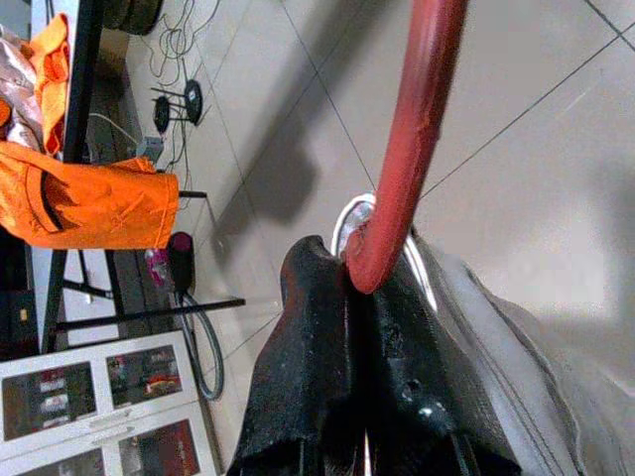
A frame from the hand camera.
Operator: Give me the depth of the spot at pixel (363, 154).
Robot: About 1064 millimetres
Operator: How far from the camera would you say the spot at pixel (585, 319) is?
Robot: About 716 millimetres
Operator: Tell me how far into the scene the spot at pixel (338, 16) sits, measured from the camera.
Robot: About 1082 millimetres
